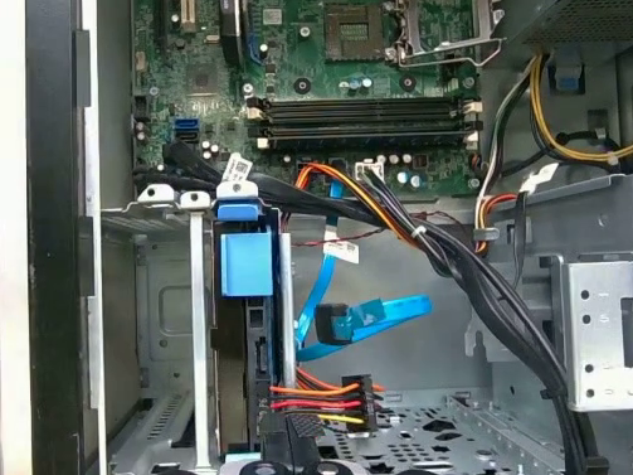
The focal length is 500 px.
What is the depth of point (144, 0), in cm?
35.6
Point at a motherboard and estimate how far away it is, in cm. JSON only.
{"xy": [359, 51], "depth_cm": 35.3}
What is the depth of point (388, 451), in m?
0.274
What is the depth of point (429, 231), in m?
0.296
